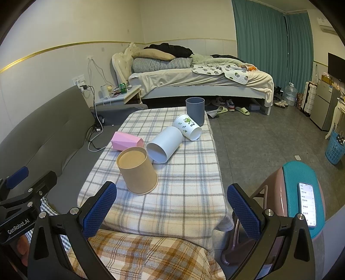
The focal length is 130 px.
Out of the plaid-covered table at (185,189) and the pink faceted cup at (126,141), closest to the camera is the plaid-covered table.
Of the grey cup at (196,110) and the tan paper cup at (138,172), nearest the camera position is the tan paper cup.
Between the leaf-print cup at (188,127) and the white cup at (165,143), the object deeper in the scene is the leaf-print cup.
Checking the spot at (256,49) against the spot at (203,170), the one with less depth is the spot at (203,170).
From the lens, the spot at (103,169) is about thirty-eight centimetres away.
